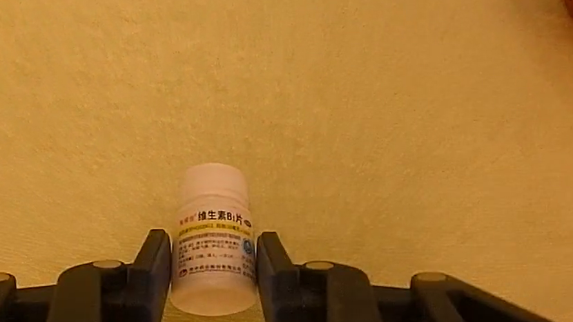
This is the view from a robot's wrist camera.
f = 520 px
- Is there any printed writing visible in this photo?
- Yes, there is.
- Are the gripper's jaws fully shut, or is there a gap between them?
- Open, with a gap between them.
- Determine whether the small white pill bottle at column 212, row 231 is narrower than 5 cm.
- Yes.
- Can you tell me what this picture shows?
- A small white bottle with a Chinese-language vitamin label sits between the two black fingers of a gripper, over a plain yellowish-tan surface.
